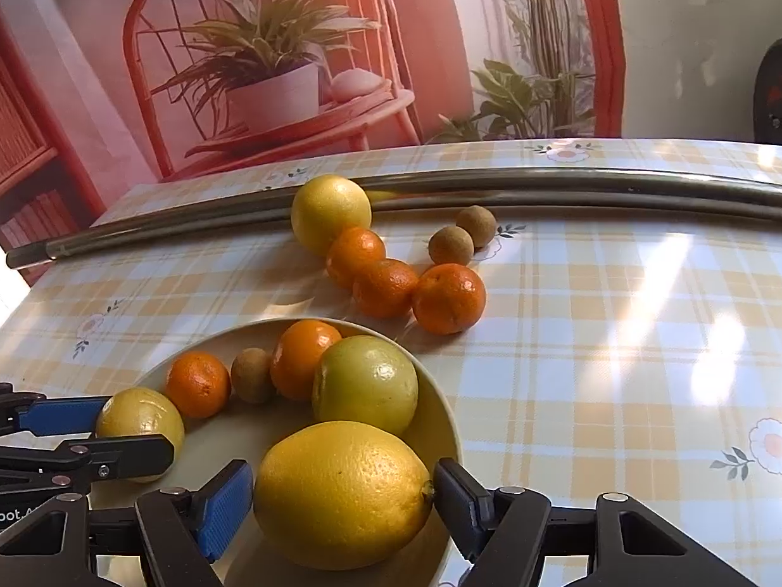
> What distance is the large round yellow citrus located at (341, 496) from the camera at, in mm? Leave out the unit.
120
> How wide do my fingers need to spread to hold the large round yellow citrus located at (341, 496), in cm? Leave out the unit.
4.9
